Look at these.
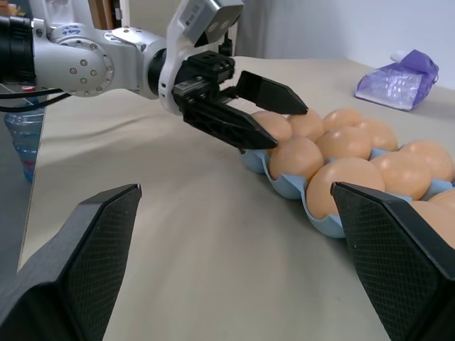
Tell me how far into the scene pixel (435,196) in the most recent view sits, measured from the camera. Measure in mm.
179
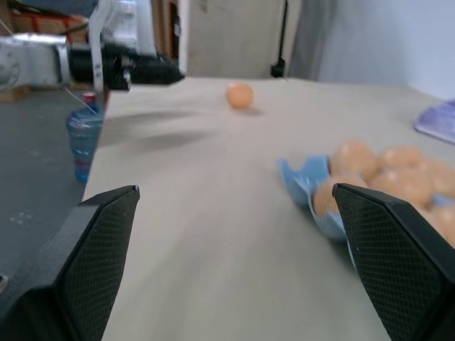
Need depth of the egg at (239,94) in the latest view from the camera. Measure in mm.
482
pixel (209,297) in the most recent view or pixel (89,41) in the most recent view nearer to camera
pixel (209,297) in the most recent view
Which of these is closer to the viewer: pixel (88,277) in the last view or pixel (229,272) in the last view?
pixel (88,277) in the last view
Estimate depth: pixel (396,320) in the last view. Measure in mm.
69
